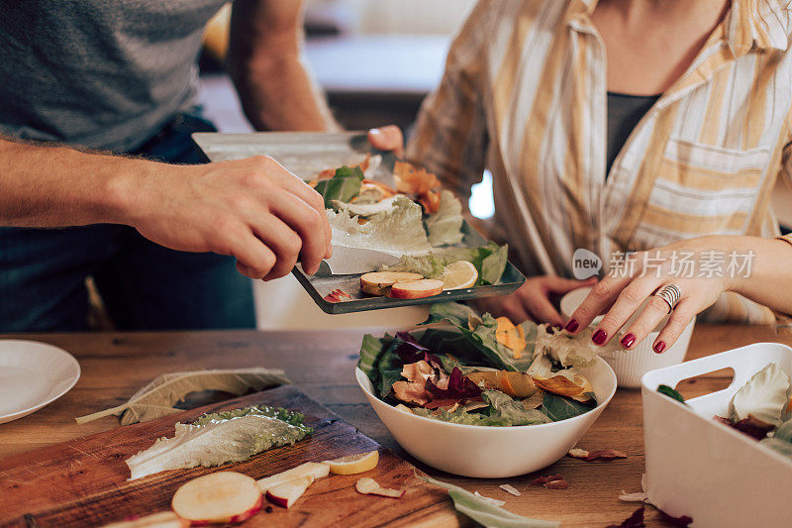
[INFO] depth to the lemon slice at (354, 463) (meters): 0.839
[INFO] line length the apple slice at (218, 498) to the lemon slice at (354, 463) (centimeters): 11.1
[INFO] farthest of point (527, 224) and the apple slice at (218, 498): point (527, 224)
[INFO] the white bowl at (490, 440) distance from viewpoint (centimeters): 81.6
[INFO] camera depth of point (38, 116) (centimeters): 111.4
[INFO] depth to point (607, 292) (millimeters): 934
